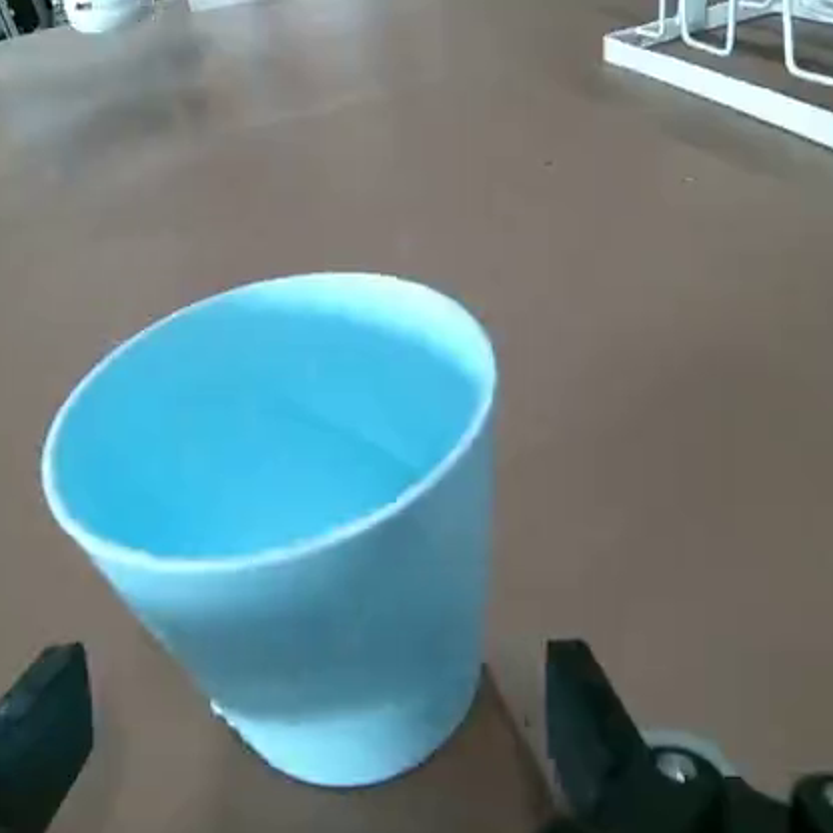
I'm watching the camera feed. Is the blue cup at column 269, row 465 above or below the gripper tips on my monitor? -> In the image, the blue cup at column 269, row 465 is above the gripper tips.
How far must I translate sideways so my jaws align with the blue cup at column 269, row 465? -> From here, 1.2 cm left.
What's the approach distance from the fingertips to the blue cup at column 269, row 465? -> I'd say 1.5 cm.
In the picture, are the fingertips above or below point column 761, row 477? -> The fingertips appear below point column 761, row 477 in the picture.
